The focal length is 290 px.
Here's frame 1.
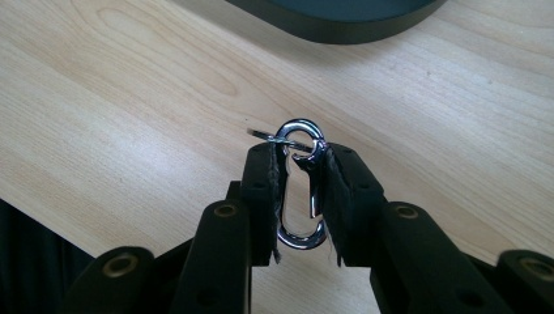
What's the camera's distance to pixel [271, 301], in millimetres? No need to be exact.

167 mm

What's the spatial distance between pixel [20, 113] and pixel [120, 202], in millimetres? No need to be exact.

91 mm

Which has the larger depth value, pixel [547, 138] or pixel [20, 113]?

pixel [20, 113]

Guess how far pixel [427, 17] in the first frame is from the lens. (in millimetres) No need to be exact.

157 mm

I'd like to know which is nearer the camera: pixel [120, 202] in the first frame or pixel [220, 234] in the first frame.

pixel [220, 234] in the first frame

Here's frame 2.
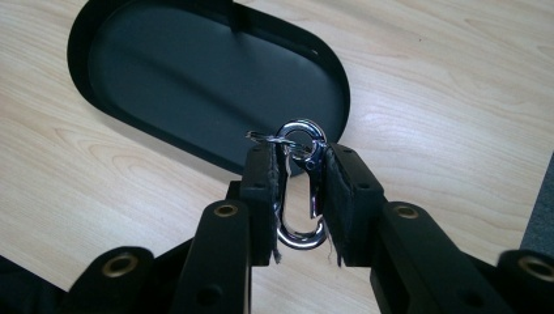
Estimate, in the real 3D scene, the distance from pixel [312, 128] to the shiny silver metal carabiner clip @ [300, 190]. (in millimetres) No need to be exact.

177 mm

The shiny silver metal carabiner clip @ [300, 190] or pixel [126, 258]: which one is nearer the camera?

pixel [126, 258]

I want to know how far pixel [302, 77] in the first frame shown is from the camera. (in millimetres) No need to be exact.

165 mm

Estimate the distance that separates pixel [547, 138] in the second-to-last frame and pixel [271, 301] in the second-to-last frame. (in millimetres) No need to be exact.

177 mm

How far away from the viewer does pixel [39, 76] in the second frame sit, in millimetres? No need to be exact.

322 mm

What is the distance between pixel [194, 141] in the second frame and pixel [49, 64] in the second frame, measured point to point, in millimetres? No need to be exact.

199 mm

